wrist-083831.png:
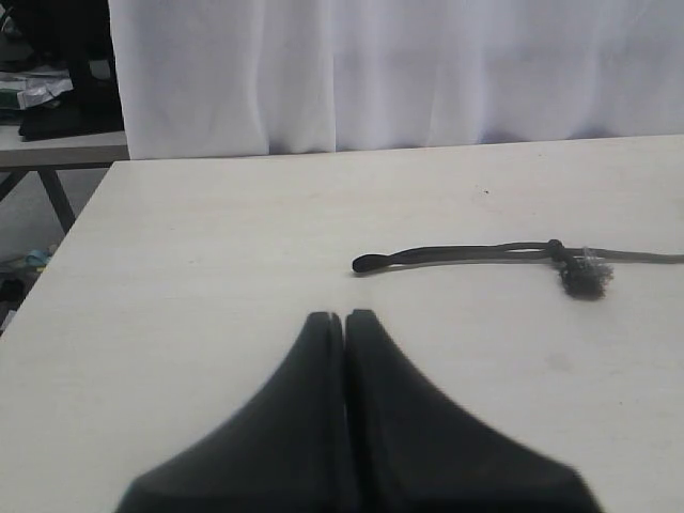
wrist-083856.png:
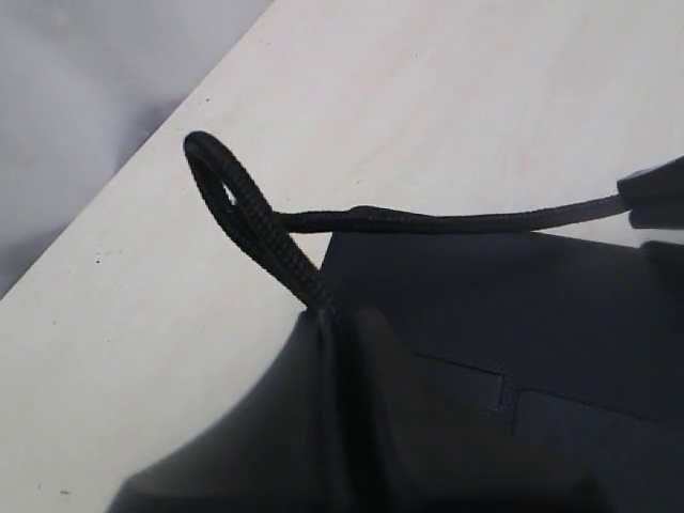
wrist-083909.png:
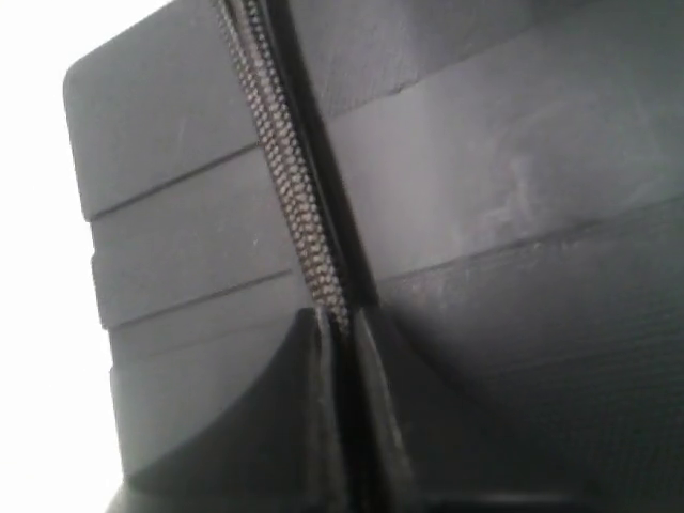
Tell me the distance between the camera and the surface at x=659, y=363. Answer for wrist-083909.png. 10cm
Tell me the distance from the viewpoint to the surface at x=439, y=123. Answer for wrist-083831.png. 69cm
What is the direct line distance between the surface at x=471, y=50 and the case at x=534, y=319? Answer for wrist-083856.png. 23cm
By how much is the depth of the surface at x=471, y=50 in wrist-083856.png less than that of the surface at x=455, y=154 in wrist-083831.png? 32cm
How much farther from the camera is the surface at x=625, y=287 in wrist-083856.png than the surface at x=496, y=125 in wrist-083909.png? 7cm
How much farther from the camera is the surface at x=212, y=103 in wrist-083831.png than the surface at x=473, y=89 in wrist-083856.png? 29cm
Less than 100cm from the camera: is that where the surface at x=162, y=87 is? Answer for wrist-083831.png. yes
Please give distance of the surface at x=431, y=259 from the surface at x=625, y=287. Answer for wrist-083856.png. 7cm
